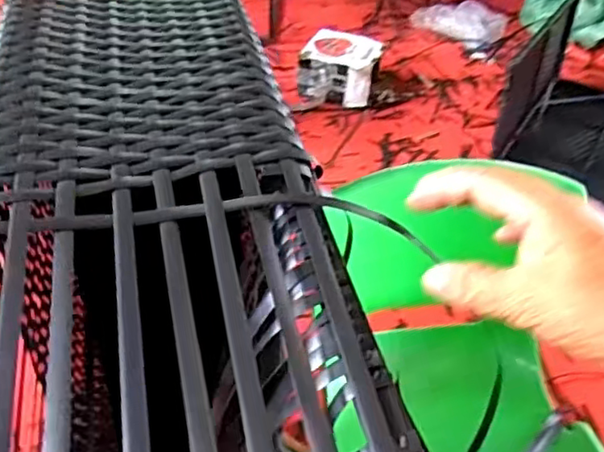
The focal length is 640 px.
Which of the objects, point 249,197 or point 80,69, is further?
point 80,69

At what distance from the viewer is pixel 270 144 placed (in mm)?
366

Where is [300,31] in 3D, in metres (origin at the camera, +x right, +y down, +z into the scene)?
(-0.004, -0.650, 2.150)

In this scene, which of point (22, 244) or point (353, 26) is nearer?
point (22, 244)

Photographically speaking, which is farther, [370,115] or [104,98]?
[370,115]

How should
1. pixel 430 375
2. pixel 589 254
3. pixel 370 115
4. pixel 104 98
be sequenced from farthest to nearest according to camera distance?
1. pixel 370 115
2. pixel 430 375
3. pixel 104 98
4. pixel 589 254

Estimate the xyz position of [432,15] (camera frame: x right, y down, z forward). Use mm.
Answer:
(429, -690, 2109)

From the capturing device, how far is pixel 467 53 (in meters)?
2.01

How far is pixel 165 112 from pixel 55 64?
0.10 metres

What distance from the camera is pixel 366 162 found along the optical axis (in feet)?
5.06

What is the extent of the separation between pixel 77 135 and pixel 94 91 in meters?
0.05

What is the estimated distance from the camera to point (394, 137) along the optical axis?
1.62 meters

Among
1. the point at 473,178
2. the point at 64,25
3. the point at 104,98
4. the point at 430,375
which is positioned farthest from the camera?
the point at 430,375

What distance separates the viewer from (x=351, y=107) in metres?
1.69

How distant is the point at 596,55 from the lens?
198.0cm

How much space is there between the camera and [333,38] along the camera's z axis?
1760 millimetres

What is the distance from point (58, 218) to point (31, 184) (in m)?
0.03

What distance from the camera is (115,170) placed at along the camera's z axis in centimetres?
34.6

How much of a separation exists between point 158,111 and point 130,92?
0.03 meters

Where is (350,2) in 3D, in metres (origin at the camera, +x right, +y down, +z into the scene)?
(0.176, -0.806, 2.321)

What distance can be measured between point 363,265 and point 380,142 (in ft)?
2.94

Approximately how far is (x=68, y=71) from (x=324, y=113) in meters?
1.33

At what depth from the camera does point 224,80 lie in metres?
0.42
